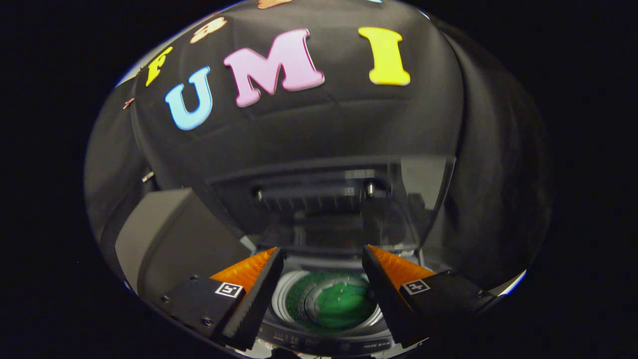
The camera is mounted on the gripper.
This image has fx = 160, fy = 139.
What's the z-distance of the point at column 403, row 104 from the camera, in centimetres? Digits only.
52.9
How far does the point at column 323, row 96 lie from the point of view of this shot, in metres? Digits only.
0.533
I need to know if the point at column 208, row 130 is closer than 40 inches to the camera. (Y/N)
Y.
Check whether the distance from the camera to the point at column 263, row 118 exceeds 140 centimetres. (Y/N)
N.
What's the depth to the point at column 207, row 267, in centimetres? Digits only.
23.1
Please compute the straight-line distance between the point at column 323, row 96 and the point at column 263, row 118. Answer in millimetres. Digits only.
260
